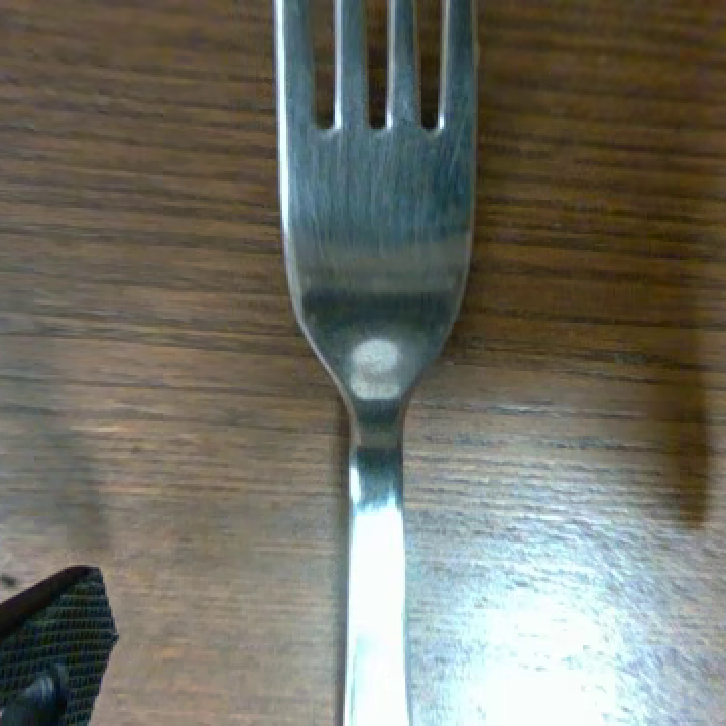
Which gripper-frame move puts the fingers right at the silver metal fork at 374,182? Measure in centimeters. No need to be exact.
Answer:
1 cm to the left, 6 cm up and 2 cm forward
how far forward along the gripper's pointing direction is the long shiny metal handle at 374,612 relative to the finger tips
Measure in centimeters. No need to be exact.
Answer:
around 1 cm
